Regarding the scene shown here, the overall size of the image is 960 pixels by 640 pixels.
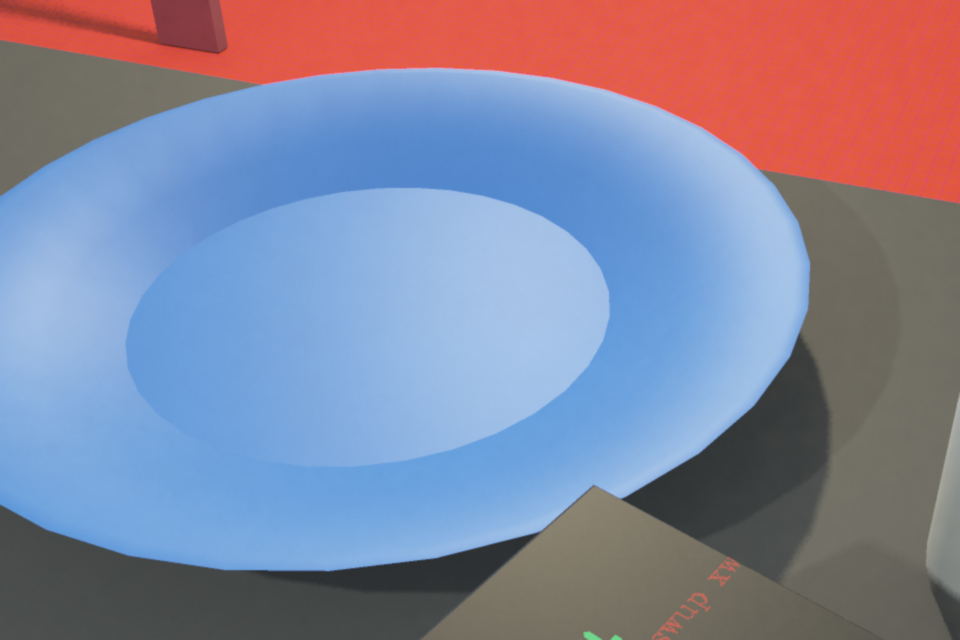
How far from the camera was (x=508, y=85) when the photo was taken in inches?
13.01

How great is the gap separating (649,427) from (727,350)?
27 mm

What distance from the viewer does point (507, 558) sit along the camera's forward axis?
0.704 feet

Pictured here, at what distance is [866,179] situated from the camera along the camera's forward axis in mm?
1982

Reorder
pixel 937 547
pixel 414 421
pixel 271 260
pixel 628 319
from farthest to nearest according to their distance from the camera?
pixel 271 260
pixel 628 319
pixel 414 421
pixel 937 547

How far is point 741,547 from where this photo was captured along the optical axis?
0.214m

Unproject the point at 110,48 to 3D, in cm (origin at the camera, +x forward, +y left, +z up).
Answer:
(260.1, 77.7, 57.1)

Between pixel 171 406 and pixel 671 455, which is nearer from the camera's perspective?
pixel 671 455

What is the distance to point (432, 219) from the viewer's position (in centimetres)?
30.2

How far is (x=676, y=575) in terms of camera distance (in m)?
0.156

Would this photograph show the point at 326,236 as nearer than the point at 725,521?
No

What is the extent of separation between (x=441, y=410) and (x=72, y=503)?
0.234 ft

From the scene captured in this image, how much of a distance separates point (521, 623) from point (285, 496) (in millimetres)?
75

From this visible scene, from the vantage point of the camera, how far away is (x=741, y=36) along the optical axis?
2477mm

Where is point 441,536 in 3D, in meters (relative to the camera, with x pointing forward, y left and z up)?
(0.194, 0.006, -0.034)

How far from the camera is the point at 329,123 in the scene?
329mm

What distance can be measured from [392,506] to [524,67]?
2265mm
